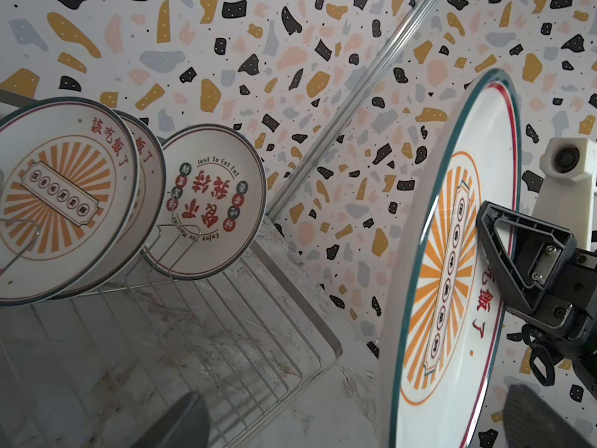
nearer item, the surface at 278,94 vs the rack at 216,317	the rack at 216,317
3D distance between the surface at 122,197 and the rack at 216,317	232 mm
deeper of the surface at 541,90 and the surface at 207,402	the surface at 541,90
far object the surface at 423,60 vs the surface at 113,263	the surface at 423,60
measured distance the surface at 541,90 to the surface at 423,60	270 mm
the surface at 333,399 distance to camera	519 mm
camera depth of the surface at 122,197	320 mm
distance from the surface at 278,94 to the surface at 333,399	553 mm
